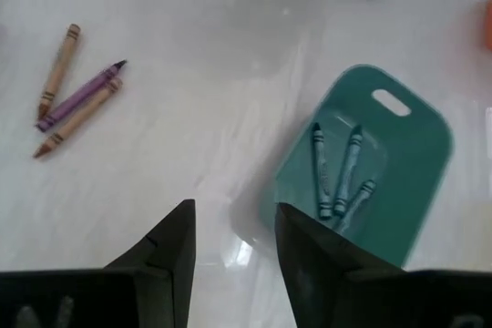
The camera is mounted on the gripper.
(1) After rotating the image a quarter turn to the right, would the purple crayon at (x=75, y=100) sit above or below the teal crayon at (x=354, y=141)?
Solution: above
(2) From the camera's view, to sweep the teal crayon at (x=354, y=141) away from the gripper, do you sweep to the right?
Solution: yes
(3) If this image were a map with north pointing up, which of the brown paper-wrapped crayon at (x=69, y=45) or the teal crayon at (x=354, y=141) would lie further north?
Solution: the brown paper-wrapped crayon
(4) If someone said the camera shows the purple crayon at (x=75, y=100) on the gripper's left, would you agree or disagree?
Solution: agree
